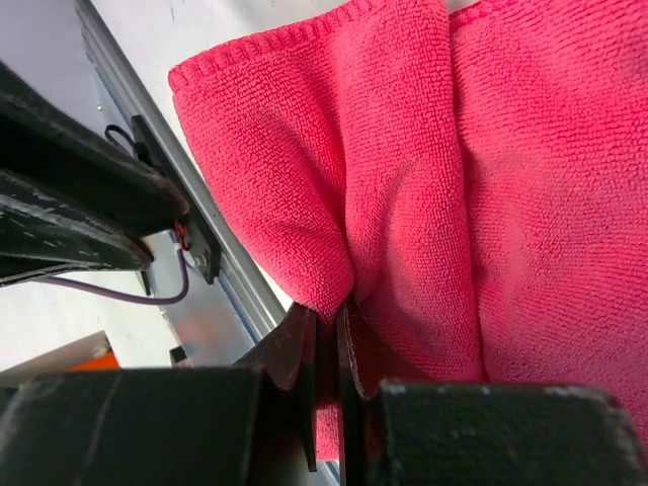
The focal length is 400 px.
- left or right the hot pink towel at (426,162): Right
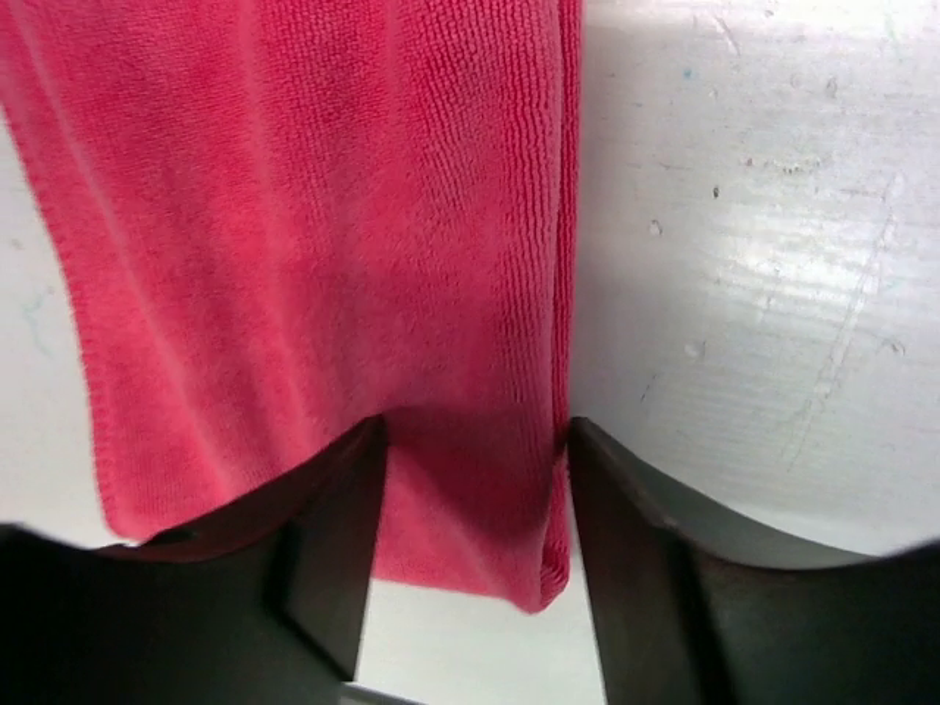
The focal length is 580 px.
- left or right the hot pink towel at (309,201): Left
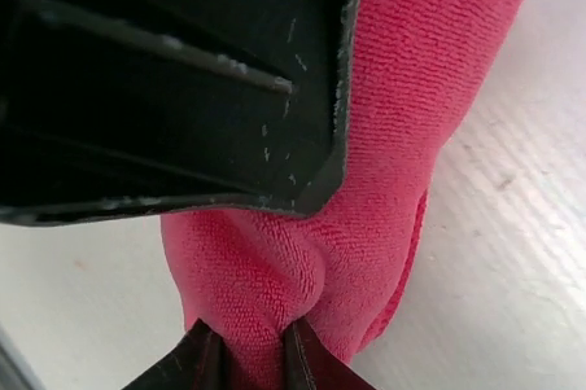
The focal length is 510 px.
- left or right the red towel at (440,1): Right
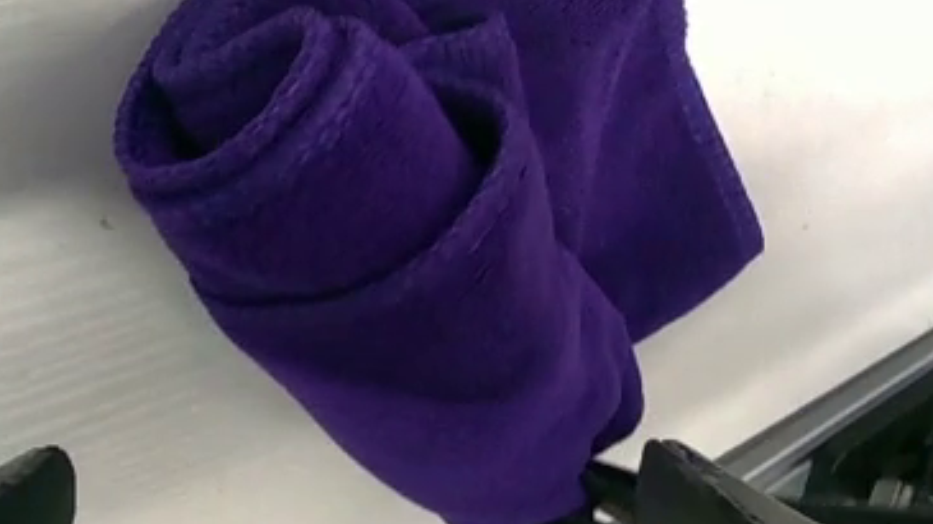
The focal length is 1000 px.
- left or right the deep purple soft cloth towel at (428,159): Right
